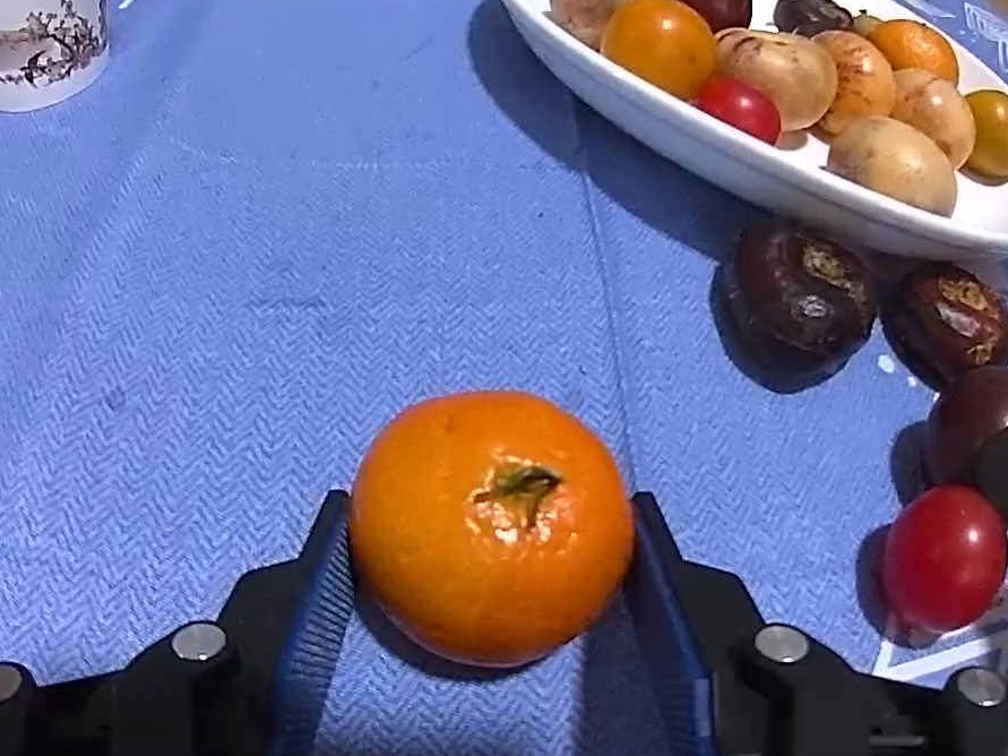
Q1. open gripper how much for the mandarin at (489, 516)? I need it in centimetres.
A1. 4.4

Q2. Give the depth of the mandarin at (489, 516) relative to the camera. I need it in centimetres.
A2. 9.5

